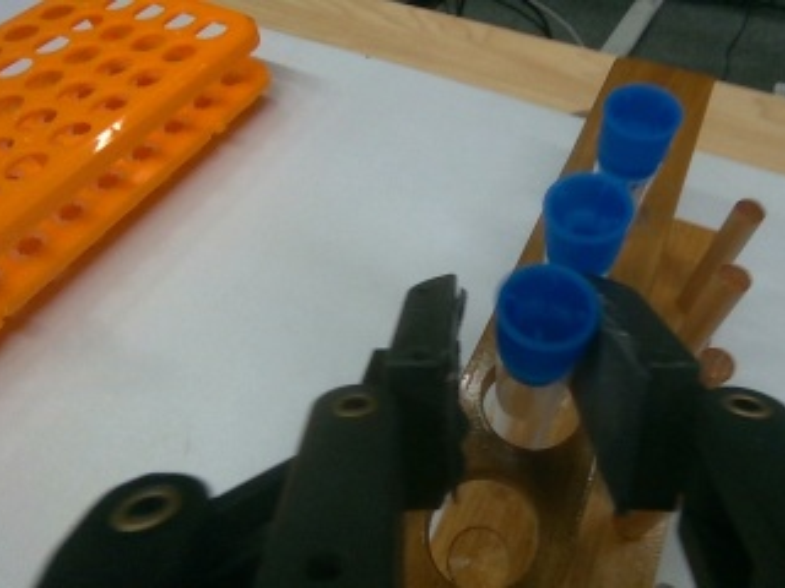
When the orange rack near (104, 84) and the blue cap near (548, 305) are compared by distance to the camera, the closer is the blue cap.
